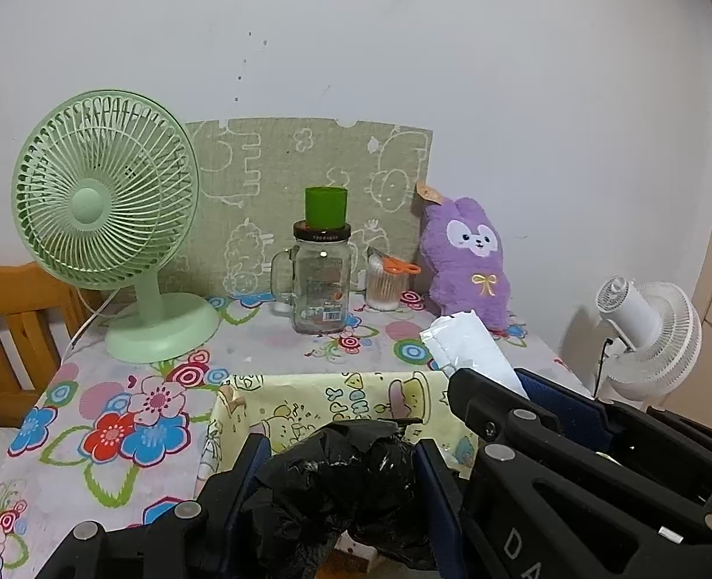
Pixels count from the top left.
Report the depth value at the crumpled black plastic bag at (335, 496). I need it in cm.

7.9 cm

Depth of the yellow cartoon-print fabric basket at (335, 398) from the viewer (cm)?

23.3 cm

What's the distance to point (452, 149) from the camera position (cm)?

55.3 cm

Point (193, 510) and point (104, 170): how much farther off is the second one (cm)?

19.0 cm

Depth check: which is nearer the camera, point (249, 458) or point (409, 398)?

point (249, 458)

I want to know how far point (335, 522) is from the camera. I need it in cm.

7.9 cm

